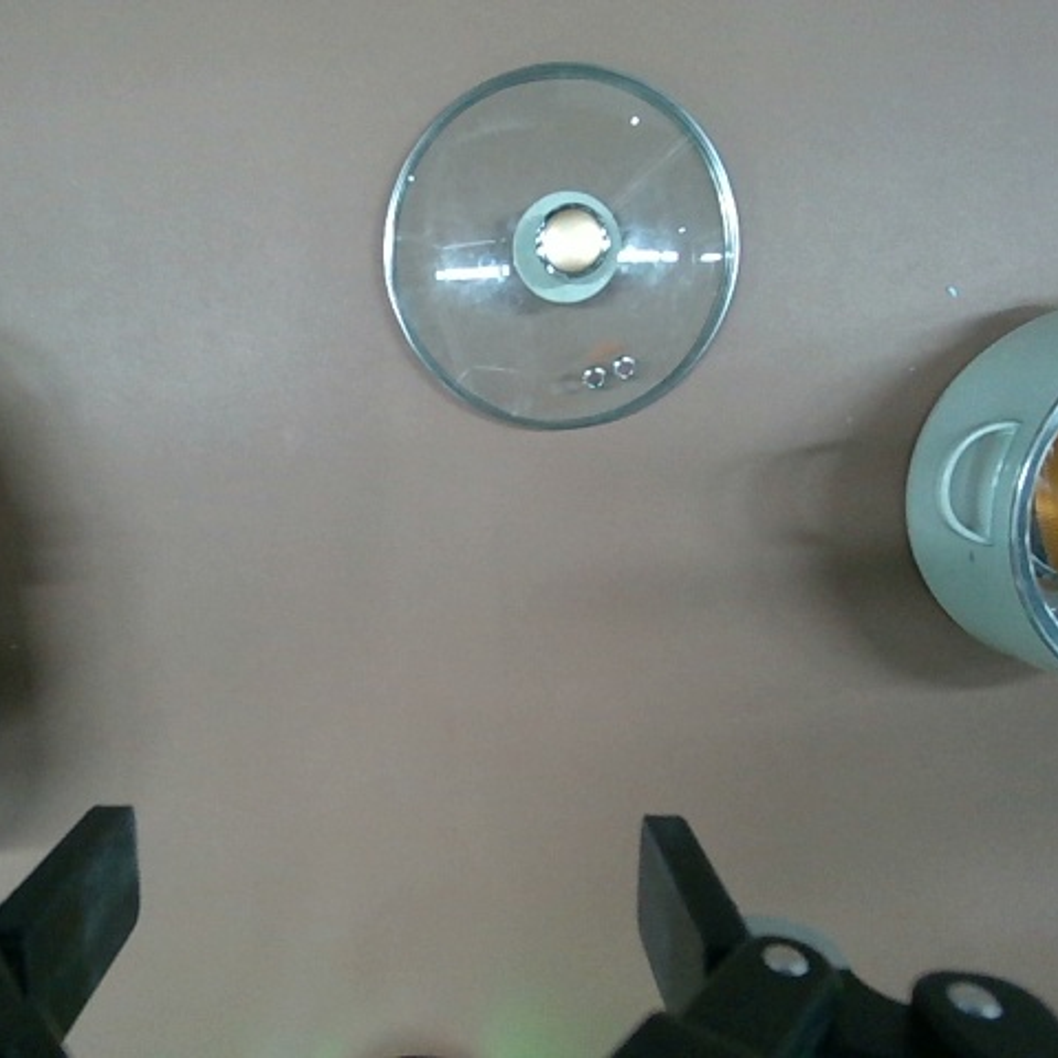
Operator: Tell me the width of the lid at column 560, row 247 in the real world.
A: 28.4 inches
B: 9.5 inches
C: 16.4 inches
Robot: B: 9.5 inches
